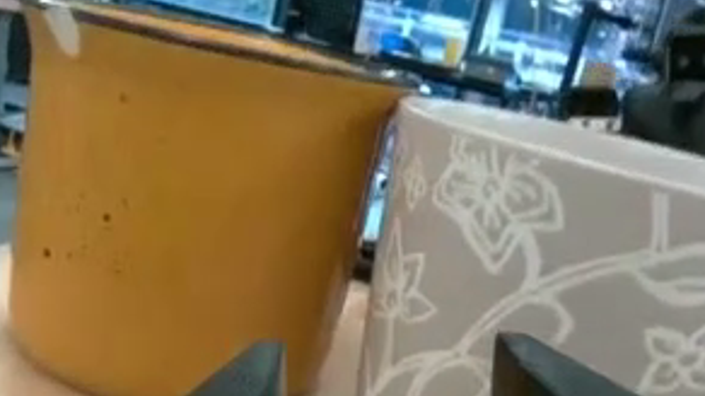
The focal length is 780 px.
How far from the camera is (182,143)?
7.20 inches

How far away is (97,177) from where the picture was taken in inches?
7.42

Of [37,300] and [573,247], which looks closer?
[573,247]

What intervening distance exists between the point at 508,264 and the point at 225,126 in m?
0.07

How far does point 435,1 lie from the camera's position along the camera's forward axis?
4.72 meters

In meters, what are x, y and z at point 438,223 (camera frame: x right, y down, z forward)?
(0.018, 0.006, 0.166)

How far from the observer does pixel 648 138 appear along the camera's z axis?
56.9 centimetres

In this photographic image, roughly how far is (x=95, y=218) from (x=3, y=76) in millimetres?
3814

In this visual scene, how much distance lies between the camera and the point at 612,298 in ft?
0.48

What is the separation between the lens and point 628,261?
0.14m

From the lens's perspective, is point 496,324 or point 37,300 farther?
point 37,300

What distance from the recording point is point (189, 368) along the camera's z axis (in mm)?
202

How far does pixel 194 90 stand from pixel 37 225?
6.1cm

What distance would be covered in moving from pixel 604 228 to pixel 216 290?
9.7 centimetres

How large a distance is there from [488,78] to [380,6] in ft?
2.59

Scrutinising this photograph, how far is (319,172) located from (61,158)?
2.55 inches

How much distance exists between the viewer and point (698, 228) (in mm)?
142

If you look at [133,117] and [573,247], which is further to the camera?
[133,117]

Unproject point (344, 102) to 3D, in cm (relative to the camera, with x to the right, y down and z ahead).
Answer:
(-0.2, -2.3, 19.3)

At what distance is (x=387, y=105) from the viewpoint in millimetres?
205

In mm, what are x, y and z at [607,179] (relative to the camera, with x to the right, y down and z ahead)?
(46, -3, 144)
